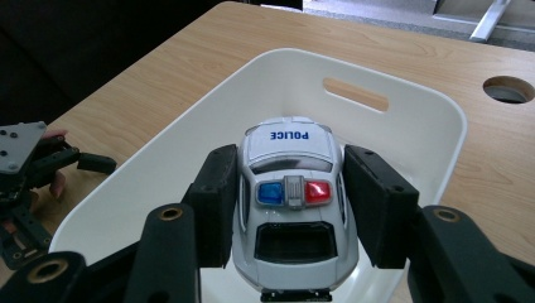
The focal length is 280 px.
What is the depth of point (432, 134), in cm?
23.3
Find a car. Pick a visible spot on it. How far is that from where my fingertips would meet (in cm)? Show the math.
Where the fingertips would meet: pixel (288, 167), depth ≈ 11.2 cm
Car: pixel (294, 236), depth ≈ 8.4 cm
Forward = object depth - fingertip depth = 8.4 - 11.2 = -2.8 cm
Right of the fingertips ≈ 0.0 cm
Down from the fingertips ≈ 2.0 cm
Total distance = √(forward² + right² + down²) = √((-2.8)² + 0.0² + 2.0²) = 3.4 cm
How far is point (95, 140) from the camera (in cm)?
39.2
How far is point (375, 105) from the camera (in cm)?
33.9
